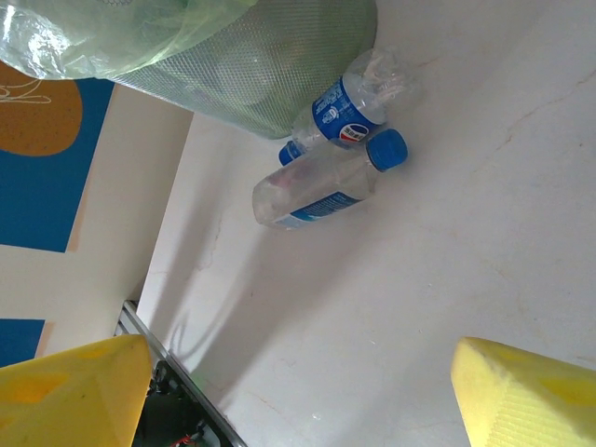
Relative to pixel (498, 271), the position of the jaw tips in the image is lower.
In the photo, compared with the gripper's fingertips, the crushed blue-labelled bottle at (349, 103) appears higher.
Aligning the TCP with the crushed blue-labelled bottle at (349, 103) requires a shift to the right.
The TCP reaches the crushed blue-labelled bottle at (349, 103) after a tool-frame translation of 4.2 centimeters right, 2.3 centimeters up and 25.9 centimeters forward.
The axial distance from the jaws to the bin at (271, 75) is 28.9 centimeters.
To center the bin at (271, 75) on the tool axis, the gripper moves 2.7 centimeters left and 4.3 centimeters up.
